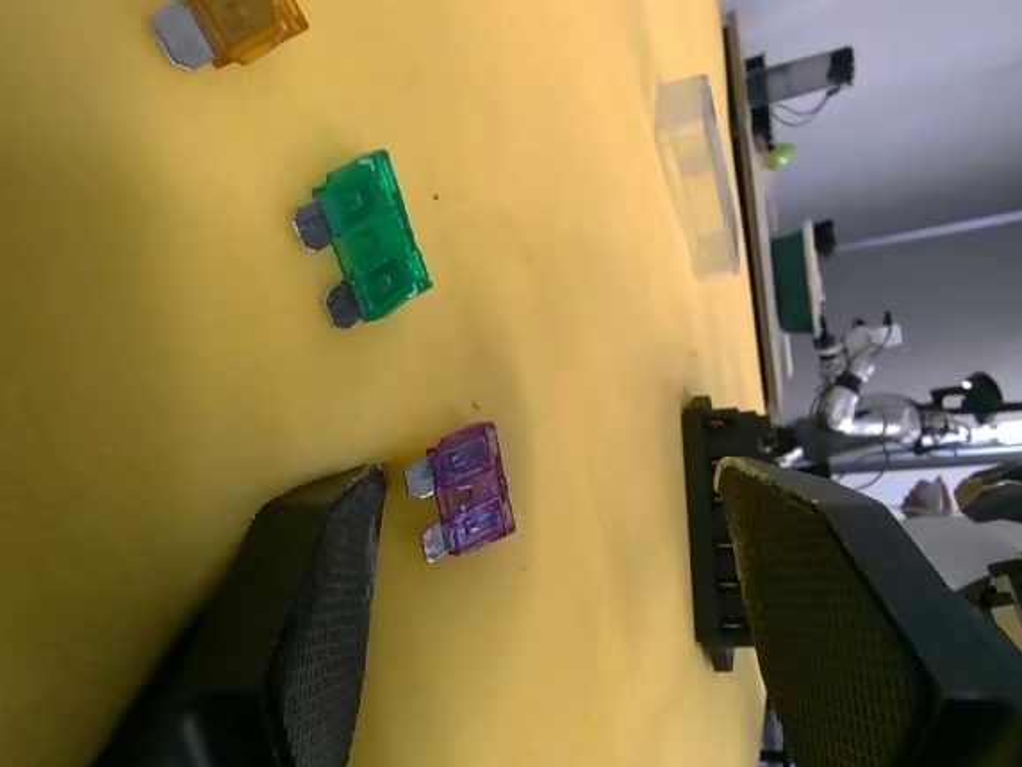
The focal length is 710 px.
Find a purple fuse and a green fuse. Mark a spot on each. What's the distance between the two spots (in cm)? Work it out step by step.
Purple fuse: pixel (461, 471), depth ~ 10.0 cm
Green fuse: pixel (359, 214), depth ~ 8.7 cm
Gap in the image plane ~ 3.5 cm
Depth gap = 10.0 - 8.7 = 1.3 cm
Straight-line distance = sqrt(gap in the image plane**2 + depth gap**2) = sqrt(3.5**2 + 1.3**2) = 3.7 cm
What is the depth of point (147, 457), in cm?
6.2
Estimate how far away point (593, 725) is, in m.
0.150
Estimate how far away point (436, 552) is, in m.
0.101
